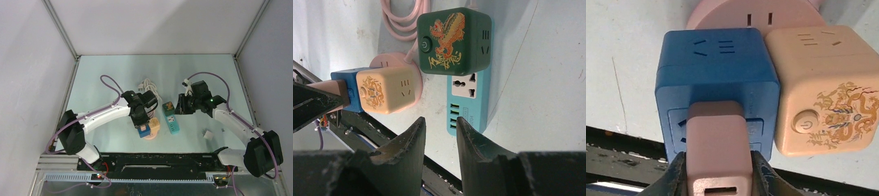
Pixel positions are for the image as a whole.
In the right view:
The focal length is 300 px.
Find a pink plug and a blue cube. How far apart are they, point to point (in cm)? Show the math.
Pink plug: at (716, 131), depth: about 12.3 cm
Blue cube: at (715, 68), depth: about 13.9 cm
Gap in the image plane: about 2.9 cm
Depth gap = 13.9 - 12.3 = 1.6 cm
Straight-line distance = sqrt(gap in the image plane^2 + depth gap^2) = sqrt(2.9^2 + 1.6^2) = 3.3 cm
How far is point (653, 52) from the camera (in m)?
0.214
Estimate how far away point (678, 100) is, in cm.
13.4
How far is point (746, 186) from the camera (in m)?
0.111
